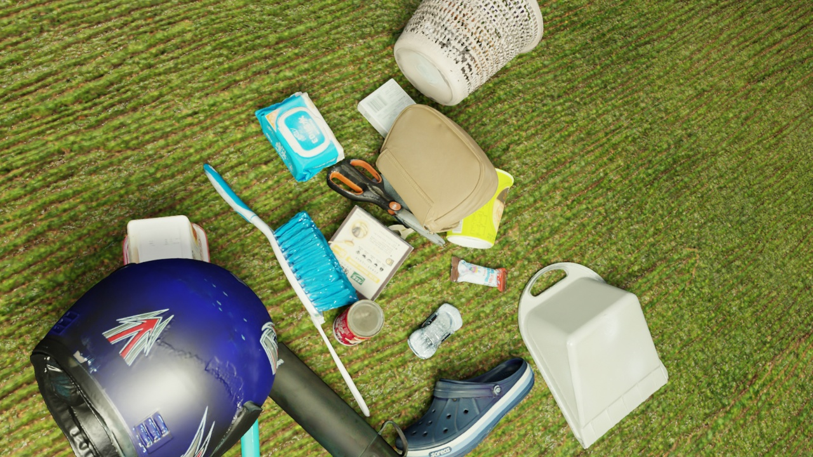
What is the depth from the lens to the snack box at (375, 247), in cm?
91.3
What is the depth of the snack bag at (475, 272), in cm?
99.3
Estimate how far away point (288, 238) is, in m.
0.848
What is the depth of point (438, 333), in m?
0.926
